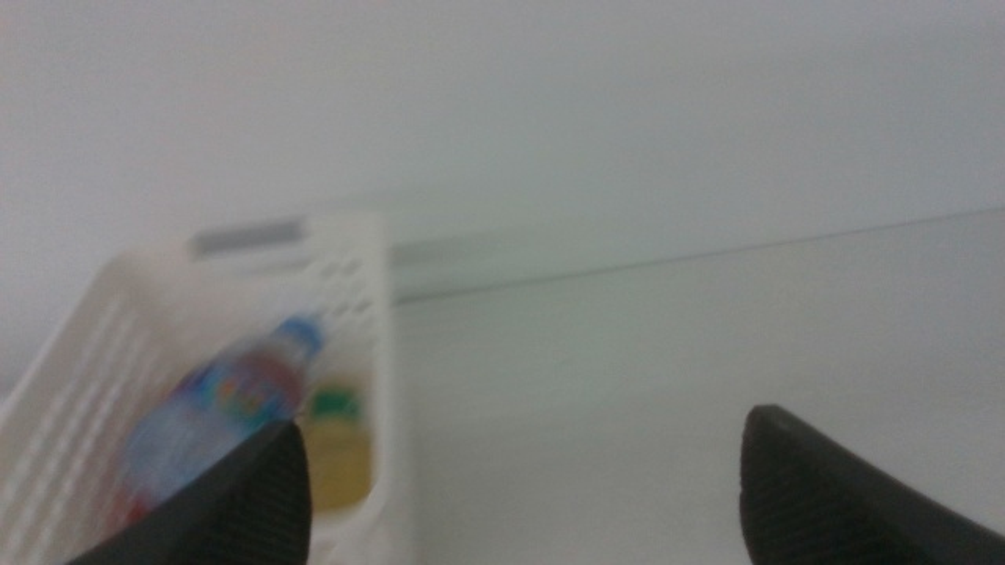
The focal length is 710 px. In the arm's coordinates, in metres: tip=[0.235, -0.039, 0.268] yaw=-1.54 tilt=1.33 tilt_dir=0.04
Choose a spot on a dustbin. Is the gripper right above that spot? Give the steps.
Dustbin: pixel (358, 298)
Going straight down, the gripper lands: below the picture
Error right in the picture ≈ -0.113 m
Error up in the picture ≈ 0.319 m
Picture right, in the arm's axes = (cos(yaw), sin(yaw)) = (cos(-1.54), sin(-1.54)) = (0.031, -1.000)
Picture up, in the arm's axes = (-sin(yaw), cos(yaw)) = (1.000, 0.031)
Move = error right * picture right + error up * picture up = -0.113 * (0.031, -1.000) + 0.319 * (1.000, 0.031) = (0.315, 0.123) m
Goal = tip + move = (0.235, -0.039) + (0.315, 0.123) = (0.550, 0.084) m
Length of the move = sqrt(0.315^2 + 0.123^2) = 0.338 m
Lined up (within 0.02 m)? 0.338 >= 0.02, so no
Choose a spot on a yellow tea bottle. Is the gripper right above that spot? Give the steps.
Yellow tea bottle: pixel (338, 462)
Going straight down, the gripper lands: below the picture
Error right in the picture ≈ -0.117 m
Error up in the picture ≈ 0.215 m
Picture right, in the arm's axes = (cos(yaw), sin(yaw)) = (cos(-1.54), sin(-1.54)) = (0.031, -1.000)
Picture up, in the arm's axes = (-sin(yaw), cos(yaw)) = (1.000, 0.031)
Move = error right * picture right + error up * picture up = -0.117 * (0.031, -1.000) + 0.215 * (1.000, 0.031) = (0.211, 0.124) m
Goal = tip + move = (0.235, -0.039) + (0.211, 0.124) = (0.446, 0.085) m
Length of the move = sqrt(0.211^2 + 0.124^2) = 0.245 m
Lined up (within 0.02 m)? 0.245 >= 0.02, so no
